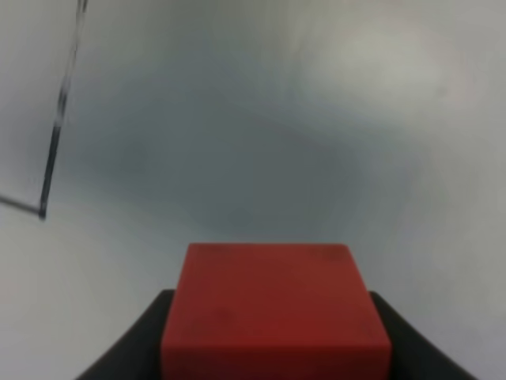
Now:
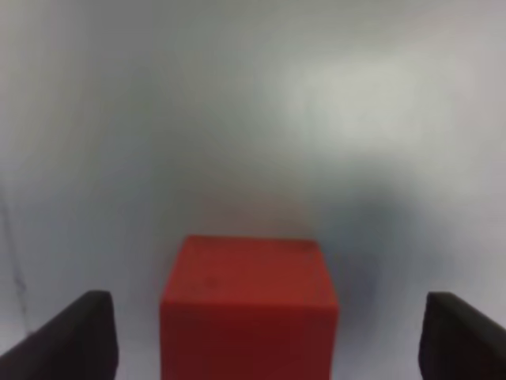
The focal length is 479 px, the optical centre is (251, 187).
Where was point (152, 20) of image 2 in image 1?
out of view
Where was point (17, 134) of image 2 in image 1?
out of view
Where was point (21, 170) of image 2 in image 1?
out of view
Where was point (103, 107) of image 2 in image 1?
out of view
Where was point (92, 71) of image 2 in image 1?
out of view
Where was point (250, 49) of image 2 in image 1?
out of view
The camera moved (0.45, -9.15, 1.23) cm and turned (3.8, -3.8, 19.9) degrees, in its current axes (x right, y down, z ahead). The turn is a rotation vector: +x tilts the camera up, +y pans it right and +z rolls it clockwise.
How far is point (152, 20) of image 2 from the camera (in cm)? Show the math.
Same point in image 1: out of view, so can't triangulate
Estimated depth ≈ 12.0 cm
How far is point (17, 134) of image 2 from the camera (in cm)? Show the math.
Same point in image 1: out of view, so can't triangulate
Estimated depth ≈ 12.6 cm
